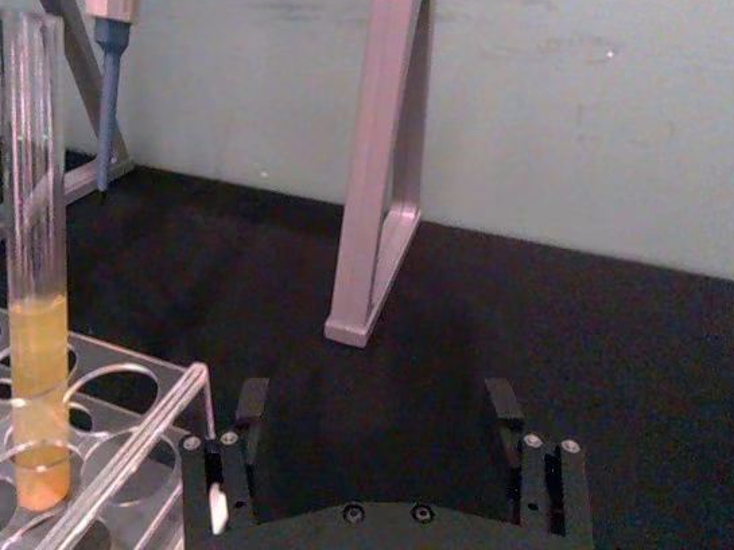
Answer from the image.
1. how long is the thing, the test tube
15 centimeters
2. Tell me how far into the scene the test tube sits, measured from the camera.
16 centimeters
